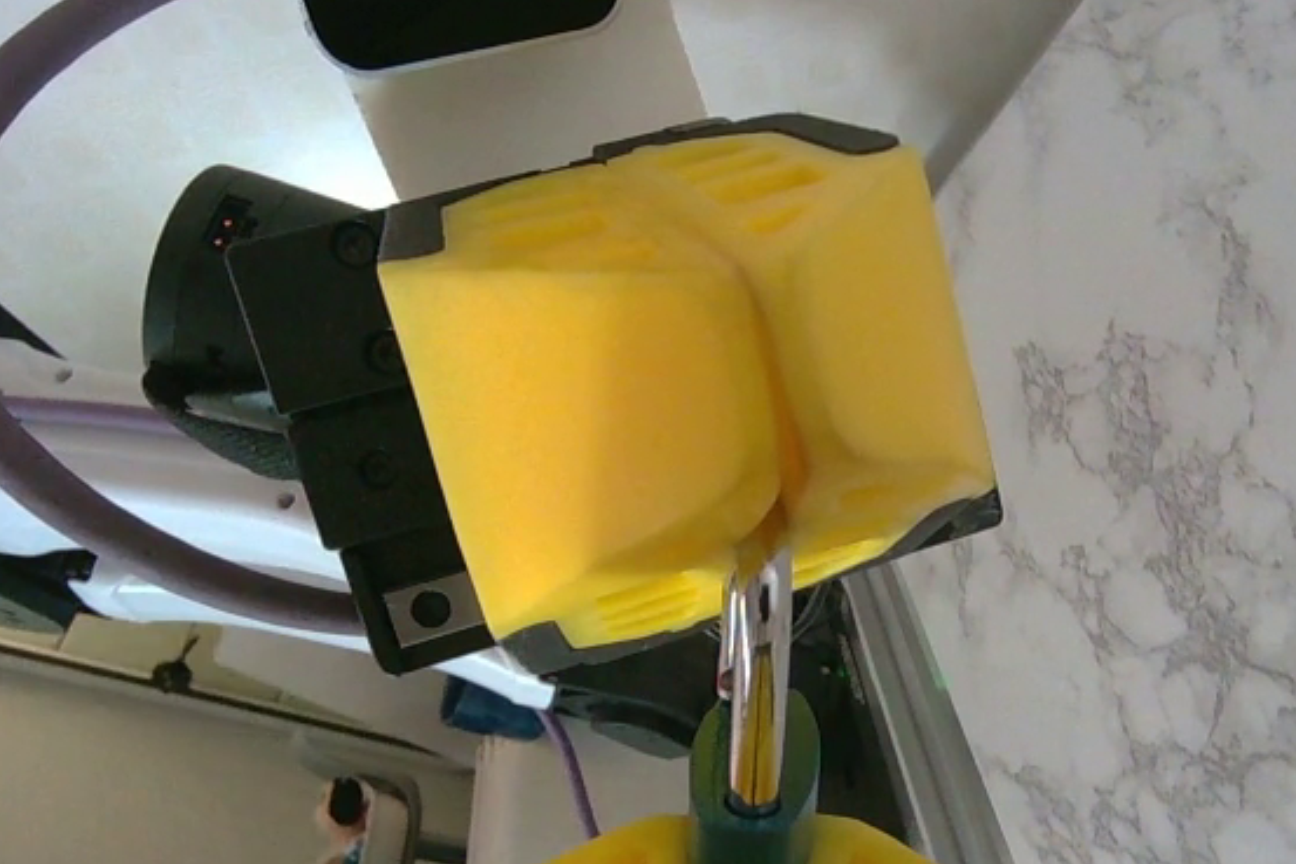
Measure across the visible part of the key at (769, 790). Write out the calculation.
True size ≈ 1.0 cm
Edge pixels: (691, 785), (813, 794)
Size in the image = √((813 − 691)² + (794 − 785)²) = 122 px
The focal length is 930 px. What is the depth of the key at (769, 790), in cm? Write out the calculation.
Depth = focal length × true size ÷ size in the image = 930 × 1.0 ÷ 122 = 7.6 cm
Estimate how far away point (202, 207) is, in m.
0.191
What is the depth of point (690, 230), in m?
0.071
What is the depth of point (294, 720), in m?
3.188
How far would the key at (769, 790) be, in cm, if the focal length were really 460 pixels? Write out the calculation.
Depth = focal length × true size ÷ size in the image = 460 × 1.0 ÷ 122 = 3.8 cm
